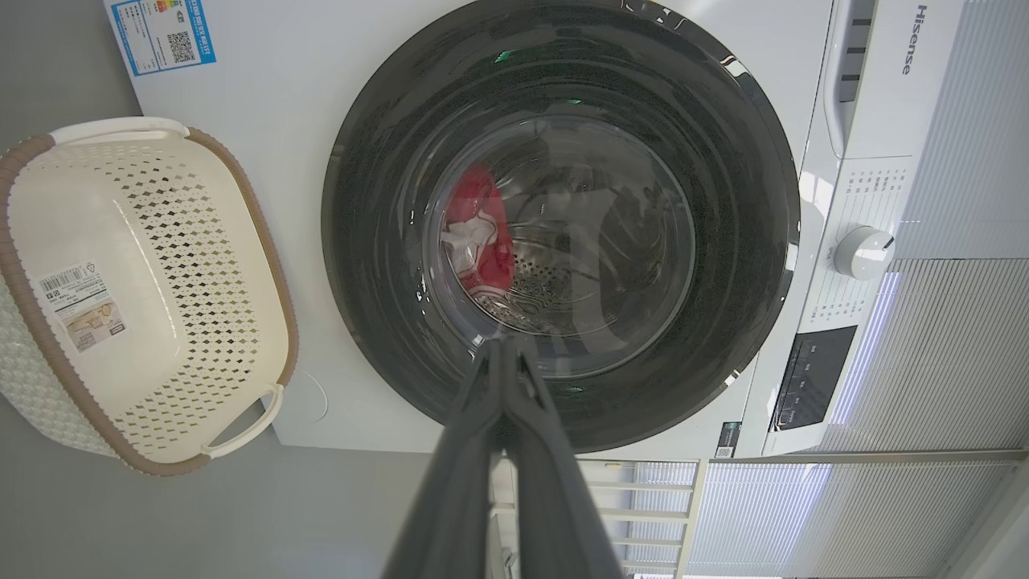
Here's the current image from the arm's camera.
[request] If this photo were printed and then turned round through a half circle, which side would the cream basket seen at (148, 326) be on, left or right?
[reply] right
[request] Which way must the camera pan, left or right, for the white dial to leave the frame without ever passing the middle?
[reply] left
